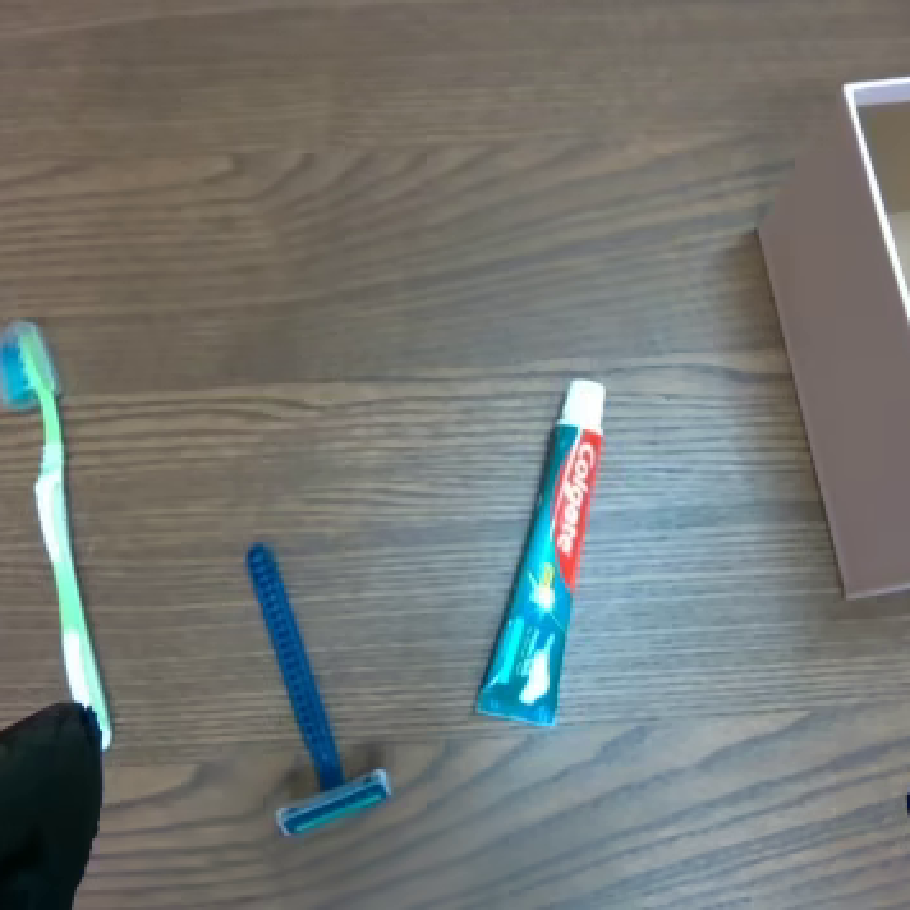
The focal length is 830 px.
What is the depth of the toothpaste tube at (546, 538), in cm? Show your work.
True span ≈ 14.4 cm
Edges: (514, 720), (574, 383)
Apparent span = √((574 − 514)² + (720 − 383)²) = 342 px
Distance from the camera = focal length × true span / apparent span = 830 × 14.4 / 342 = 34.9 cm
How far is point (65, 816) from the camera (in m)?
0.09
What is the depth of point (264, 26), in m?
0.43
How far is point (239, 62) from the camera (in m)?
0.43
